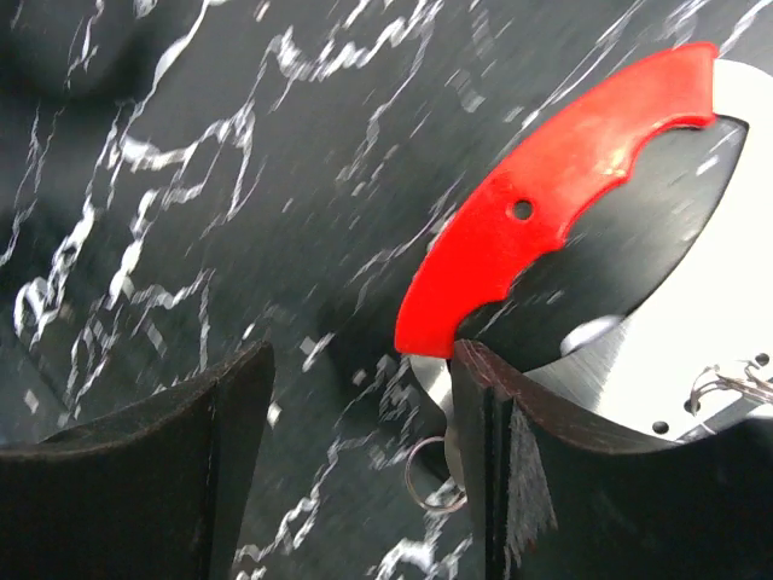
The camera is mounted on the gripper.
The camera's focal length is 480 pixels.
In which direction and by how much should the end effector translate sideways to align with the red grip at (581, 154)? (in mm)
60 millimetres to the right
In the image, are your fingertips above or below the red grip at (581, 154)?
below
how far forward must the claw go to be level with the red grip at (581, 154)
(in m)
0.026 metres
